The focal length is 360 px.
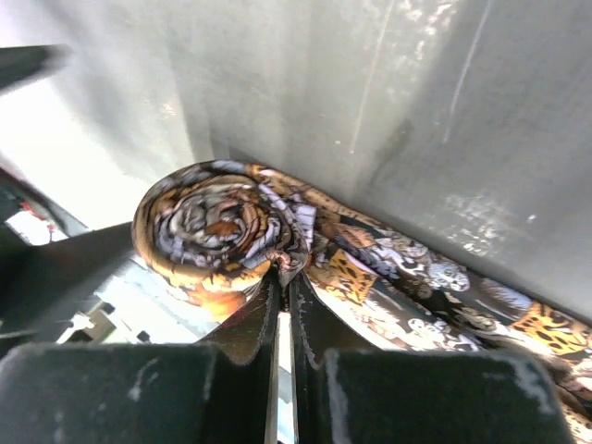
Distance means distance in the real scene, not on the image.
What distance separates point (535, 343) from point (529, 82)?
84 mm

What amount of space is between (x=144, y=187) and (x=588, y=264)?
8.49 inches

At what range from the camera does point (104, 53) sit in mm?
147

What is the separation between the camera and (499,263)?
103 mm

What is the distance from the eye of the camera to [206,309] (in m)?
0.134

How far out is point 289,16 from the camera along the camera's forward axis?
88 millimetres

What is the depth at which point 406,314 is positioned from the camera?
5.26 inches

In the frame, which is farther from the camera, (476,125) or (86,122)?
(86,122)

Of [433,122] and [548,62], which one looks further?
[433,122]

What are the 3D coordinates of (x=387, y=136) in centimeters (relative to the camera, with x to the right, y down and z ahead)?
(2.4, -2.4, 9.6)

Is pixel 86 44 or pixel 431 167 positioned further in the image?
pixel 86 44

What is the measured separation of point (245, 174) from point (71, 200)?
313 millimetres

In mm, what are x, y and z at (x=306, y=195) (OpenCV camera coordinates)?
(4, -10, 129)

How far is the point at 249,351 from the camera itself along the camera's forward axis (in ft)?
0.228

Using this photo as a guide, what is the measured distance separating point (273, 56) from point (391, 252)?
0.072 m

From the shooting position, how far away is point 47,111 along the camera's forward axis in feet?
0.758

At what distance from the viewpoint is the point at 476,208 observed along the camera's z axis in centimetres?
9.5
